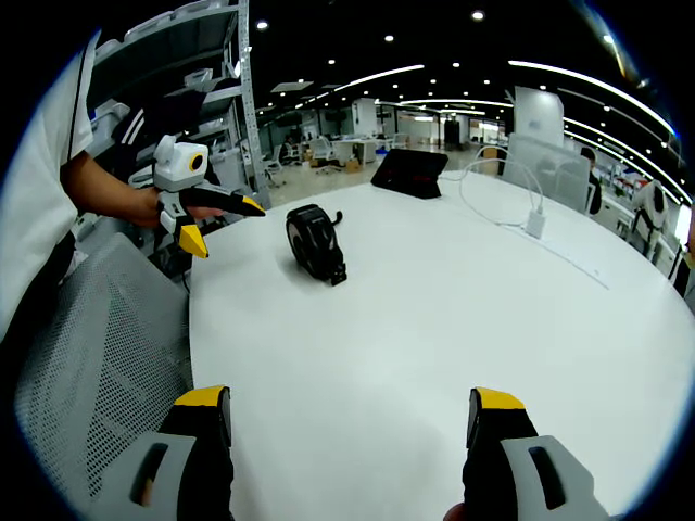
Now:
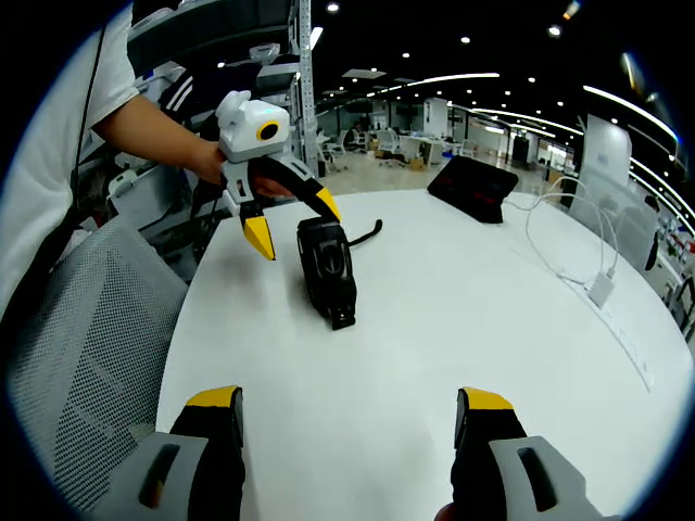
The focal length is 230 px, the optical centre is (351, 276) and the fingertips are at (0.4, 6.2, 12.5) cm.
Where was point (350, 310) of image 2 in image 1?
[342, 268]
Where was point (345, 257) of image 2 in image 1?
[332, 229]
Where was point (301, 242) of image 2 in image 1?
[294, 226]
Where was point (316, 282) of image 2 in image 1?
[312, 253]
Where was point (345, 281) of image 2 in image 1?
[333, 249]
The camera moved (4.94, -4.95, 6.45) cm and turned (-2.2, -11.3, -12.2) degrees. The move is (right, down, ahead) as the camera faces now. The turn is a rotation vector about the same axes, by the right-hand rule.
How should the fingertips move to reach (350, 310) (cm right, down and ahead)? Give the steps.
Match in image 1: (342, 268)
Lens distortion: small
Without the rotation = (342, 268) rotated by (2.2, 11.3, 12.2) degrees = (390, 262)
Disparity in y = 262 - 310 = -48 px
Pixels from centre = 262 - 276 = -14 px
Depth = (focal length * move down - pixels from centre * move ahead) / disparity = (230 * (-4.95) - (-14) * 6.45) / (-48) = (-1138.5 - (-90.3)) / (-48) = -1048.2 / (-48) = 21.8 cm
Right of the camera = (x - centre x) * depth / focal length = (350 - 351) * 21.8 / 230 = -0.1 cm
Down from the camera = (y - centre y) * depth / focal length = (310 - 276) * 21.8 / 230 = 3.2 cm
From the fingertips = (right, down, depth) - fingertips = (-0.1, 3.2, 21.8) - (0.4, 6.2, 12.5) = (-0.5, -3.0, 9.3) cm
Would the fingertips close on that exact spot? no
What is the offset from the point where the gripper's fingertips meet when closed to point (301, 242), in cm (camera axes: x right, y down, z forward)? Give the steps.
Match in image 1: (294, 226)
Lens distortion: small
Without the rotation = (294, 226) rotated by (2.2, 11.3, 12.2) degrees = (352, 212)
Disparity in x = 352 - 301 = 51 px
Pixels from centre = 352 - 351 = 1 px
Depth = (focal length * move right - pixels from centre * move ahead) / disparity = (230 * 4.94 - 1 * 6.45) / 51 = (1136.2 - 6.45) / 51 = 1129.75 / 51 = 22.2 cm
Right of the camera = (x - centre x) * depth / focal length = (301 - 351) * 22.2 / 230 = -4.8 cm
Down from the camera = (y - centre y) * depth / focal length = (242 - 276) * 22.2 / 230 = -3.3 cm
From the fingertips = (right, down, depth) - fingertips = (-4.8, -3.3, 22.2) - (0.4, 6.2, 12.5) = (-5.2, -9.5, 9.7) cm
Would the fingertips close on that exact spot? no
